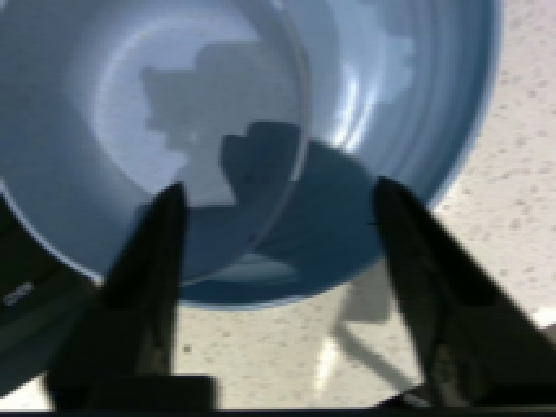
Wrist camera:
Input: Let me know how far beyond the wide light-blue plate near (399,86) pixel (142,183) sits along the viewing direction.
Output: 1.0 inches.
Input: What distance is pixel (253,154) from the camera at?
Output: 6.8 inches.
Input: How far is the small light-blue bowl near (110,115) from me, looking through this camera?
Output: 7.2 inches.
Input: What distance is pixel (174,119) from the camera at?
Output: 7.1 inches.
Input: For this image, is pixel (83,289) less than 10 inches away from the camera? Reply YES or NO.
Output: YES.
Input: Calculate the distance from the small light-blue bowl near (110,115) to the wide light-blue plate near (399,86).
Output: 5.3 inches.
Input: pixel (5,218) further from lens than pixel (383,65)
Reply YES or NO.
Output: YES.
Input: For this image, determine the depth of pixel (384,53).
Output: 6.4 inches.
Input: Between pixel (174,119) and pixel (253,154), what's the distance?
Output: 1.7 inches.
